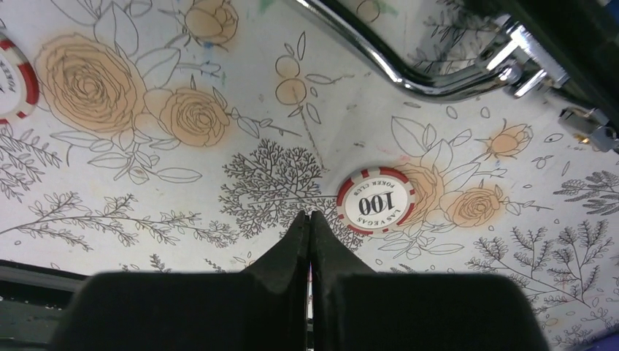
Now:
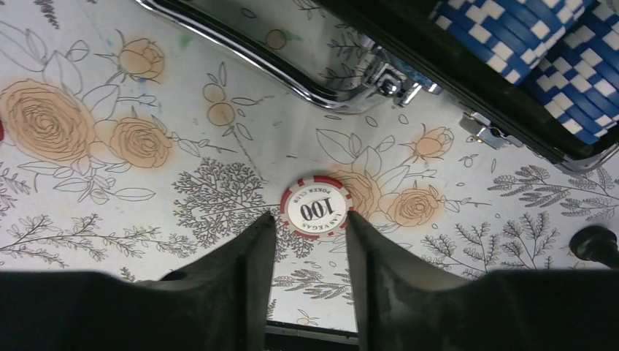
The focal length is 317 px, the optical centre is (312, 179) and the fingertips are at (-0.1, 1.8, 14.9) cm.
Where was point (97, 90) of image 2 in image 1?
[154, 53]
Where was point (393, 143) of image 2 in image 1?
[468, 138]
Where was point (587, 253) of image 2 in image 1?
out of view
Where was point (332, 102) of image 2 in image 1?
[427, 87]
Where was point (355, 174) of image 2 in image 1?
[422, 168]
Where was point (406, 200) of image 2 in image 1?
[469, 199]
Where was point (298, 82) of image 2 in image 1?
[391, 63]
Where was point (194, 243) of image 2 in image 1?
[236, 232]
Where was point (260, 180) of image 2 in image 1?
[321, 169]
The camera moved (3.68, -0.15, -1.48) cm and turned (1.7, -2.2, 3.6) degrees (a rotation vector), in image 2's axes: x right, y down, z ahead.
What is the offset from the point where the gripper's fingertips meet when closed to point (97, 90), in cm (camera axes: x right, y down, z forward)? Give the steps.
Same point in image 1: (154, 53)
Lens distortion: small
Without the rotation = (154, 53) rotated by (-1.7, 2.2, -3.6) degrees = (163, 75)
Disparity in x = 163 - 97 = 66 px
Pixels from centre = 163 - 312 = -149 px
Depth = (focal length * move right - pixels from centre * move ahead) / disparity = (317 * 3.68 - (-149) * (-1.48)) / 66 = (1166.56 - 220.52) / 66 = 946.04 / 66 = 14.3 cm
Right of the camera = (x - centre x) * depth / focal length = (97 - 312) * 14.3 / 317 = -9.7 cm
Down from the camera = (y - centre y) * depth / focal length = (90 - 179) * 14.3 / 317 = -4.0 cm
Offset = (right, down, depth) - fingertips = (-9.7, -4.0, 14.3) - (-0.1, 1.8, 14.9) = (-9.6, -5.8, -0.6) cm
Is that point where the fingertips would close? no
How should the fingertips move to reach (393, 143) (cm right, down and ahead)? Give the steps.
Same point in image 1: (468, 138)
Lens distortion: small
Without the rotation = (468, 138) rotated by (-1.7, 2.2, -3.6) degrees = (480, 137)
Disparity in x = 480 - 393 = 87 px
Pixels from centre = 480 - 312 = 168 px
Depth = (focal length * move right - pixels from centre * move ahead) / disparity = (317 * 3.68 - 168 * (-1.48)) / 87 = (1166.56 - (-248.64)) / 87 = 1415.2 / 87 = 16.3 cm
Right of the camera = (x - centre x) * depth / focal length = (393 - 312) * 16.3 / 317 = 4.2 cm
Down from the camera = (y - centre y) * depth / focal length = (143 - 179) * 16.3 / 317 = -1.9 cm
Offset = (right, down, depth) - fingertips = (4.2, -1.9, 16.3) - (-0.1, 1.8, 14.9) = (4.3, -3.7, 1.4) cm
Is that point where the fingertips would close? no
